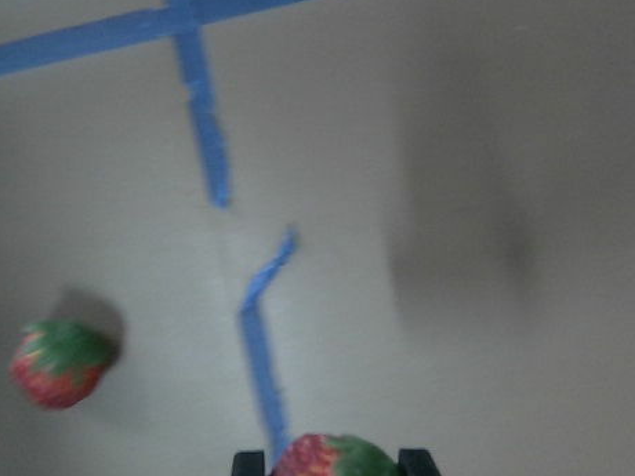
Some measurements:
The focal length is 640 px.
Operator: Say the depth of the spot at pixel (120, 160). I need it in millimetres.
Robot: 217
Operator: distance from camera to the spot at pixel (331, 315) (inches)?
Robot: 8.5
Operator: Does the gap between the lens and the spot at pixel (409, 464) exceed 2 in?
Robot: yes
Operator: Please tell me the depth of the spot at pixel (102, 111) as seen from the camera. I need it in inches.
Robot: 8.4
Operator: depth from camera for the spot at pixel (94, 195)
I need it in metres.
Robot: 0.221
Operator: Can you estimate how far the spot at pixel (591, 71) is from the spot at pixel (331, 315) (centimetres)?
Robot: 10.7
